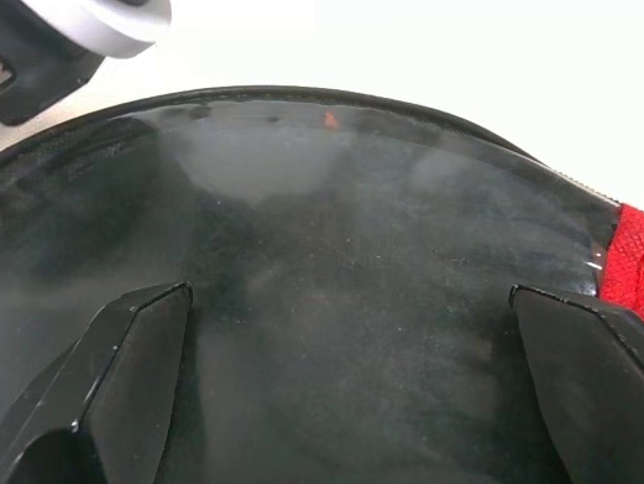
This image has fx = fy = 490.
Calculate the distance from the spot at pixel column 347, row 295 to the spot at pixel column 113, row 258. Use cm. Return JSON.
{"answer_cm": 5.5}
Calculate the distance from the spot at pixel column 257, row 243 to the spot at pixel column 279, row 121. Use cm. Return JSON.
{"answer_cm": 4.2}
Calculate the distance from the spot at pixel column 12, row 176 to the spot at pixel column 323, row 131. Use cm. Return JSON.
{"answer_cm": 8.1}
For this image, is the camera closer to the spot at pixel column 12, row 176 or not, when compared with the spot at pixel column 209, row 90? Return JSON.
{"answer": true}
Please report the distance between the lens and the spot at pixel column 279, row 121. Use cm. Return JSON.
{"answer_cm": 13.9}
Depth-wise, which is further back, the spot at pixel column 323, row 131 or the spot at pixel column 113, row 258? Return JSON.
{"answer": "spot at pixel column 323, row 131"}
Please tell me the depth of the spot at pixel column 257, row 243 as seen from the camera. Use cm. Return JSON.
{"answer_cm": 11.6}
